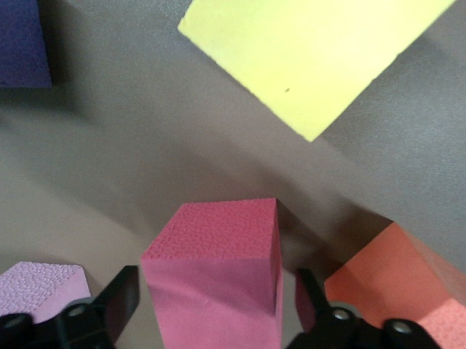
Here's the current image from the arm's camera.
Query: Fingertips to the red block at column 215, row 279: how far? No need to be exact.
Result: Close to 5 centimetres.
